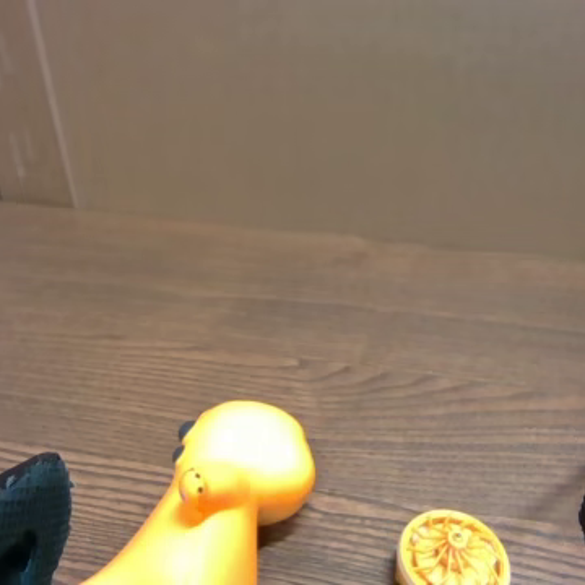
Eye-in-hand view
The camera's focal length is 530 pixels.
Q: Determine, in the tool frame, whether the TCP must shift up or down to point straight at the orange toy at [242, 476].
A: down
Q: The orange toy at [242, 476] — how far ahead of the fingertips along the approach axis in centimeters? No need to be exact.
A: about 10 cm
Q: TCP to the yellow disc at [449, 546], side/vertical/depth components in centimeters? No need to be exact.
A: right: 6 cm, down: 15 cm and forward: 10 cm
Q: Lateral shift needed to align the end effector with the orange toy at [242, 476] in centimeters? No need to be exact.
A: left: 4 cm
